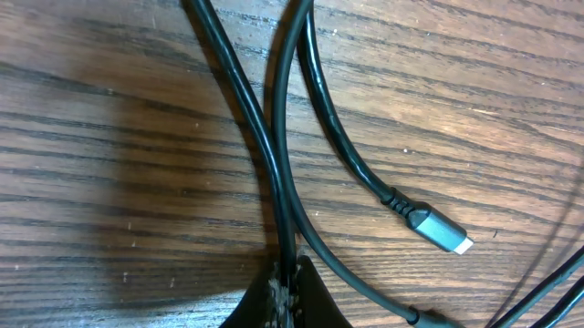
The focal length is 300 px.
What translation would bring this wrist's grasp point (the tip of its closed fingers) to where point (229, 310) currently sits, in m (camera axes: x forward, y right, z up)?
(0.000, -0.020, -0.014)

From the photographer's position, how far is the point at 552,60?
0.381 feet

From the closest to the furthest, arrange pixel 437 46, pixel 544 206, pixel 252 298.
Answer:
pixel 252 298 < pixel 437 46 < pixel 544 206

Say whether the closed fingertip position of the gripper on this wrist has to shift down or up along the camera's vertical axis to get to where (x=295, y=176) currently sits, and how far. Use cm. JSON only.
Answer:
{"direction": "up", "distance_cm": 3.0}

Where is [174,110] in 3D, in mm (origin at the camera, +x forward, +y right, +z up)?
(78, -31, 14)

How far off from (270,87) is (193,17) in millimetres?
26

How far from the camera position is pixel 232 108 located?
3.24 inches

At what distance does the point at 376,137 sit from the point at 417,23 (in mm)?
38

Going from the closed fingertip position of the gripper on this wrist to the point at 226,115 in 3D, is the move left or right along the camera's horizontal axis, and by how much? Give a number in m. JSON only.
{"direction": "left", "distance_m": 0.017}

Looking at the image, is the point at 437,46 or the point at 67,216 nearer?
the point at 67,216

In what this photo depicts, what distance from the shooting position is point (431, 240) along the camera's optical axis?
11.2 centimetres

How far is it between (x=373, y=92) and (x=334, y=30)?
0.90 inches

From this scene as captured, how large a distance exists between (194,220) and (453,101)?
0.096 m

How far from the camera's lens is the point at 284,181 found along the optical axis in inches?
3.47

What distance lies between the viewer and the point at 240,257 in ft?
0.304

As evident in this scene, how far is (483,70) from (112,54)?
4.66 inches

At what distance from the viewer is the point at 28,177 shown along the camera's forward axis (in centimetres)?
7.1

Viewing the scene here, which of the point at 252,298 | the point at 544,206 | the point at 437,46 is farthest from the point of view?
the point at 544,206

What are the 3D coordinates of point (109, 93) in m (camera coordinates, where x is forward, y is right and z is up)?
(0.072, -0.045, 0.018)

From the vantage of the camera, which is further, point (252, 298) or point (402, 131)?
point (402, 131)

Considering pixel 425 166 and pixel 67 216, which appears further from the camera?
pixel 425 166

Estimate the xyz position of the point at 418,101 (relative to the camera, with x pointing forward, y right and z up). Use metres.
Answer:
(0.101, 0.043, 0.022)

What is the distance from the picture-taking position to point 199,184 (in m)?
0.084

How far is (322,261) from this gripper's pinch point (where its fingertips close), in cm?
1.3

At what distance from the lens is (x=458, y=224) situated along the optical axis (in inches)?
4.69

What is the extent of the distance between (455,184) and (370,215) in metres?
0.038

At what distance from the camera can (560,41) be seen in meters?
0.115
